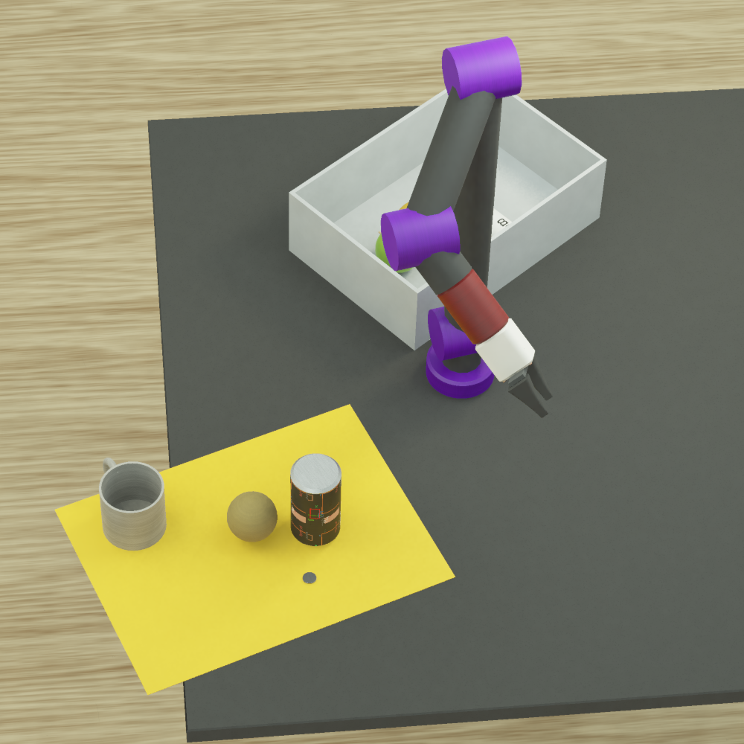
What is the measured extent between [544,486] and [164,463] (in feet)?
4.266

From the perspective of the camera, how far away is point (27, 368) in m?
4.811

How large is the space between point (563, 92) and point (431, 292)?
1.791 m

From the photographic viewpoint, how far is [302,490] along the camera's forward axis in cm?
336.1

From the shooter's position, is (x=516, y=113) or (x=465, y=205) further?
(x=516, y=113)

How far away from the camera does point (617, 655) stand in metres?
3.350

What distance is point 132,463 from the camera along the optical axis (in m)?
3.430

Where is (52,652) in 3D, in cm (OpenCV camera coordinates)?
(-53.8, 47.2, 441.1)

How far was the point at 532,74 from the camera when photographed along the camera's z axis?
5.346 meters

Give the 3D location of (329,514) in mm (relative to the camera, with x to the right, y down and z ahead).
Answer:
(-56, 185, 3400)

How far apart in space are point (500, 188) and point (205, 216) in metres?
0.438

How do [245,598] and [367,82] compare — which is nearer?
[245,598]

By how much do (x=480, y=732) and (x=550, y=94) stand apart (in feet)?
5.016

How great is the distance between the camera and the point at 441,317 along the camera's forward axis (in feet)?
11.618

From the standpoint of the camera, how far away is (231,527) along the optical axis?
342.1cm

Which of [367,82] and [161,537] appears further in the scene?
[367,82]

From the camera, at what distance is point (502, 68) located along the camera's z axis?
318.2 centimetres
